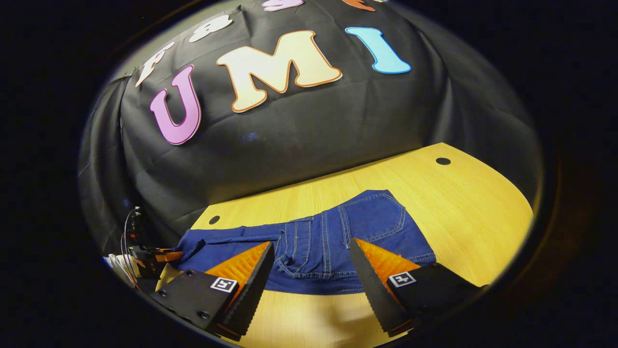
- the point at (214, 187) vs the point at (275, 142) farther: point at (214, 187)
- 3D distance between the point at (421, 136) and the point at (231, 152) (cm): 72
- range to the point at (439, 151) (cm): 43
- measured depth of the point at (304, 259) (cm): 22
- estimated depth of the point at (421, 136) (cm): 47
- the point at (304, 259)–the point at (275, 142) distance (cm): 39
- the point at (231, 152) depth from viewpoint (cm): 49
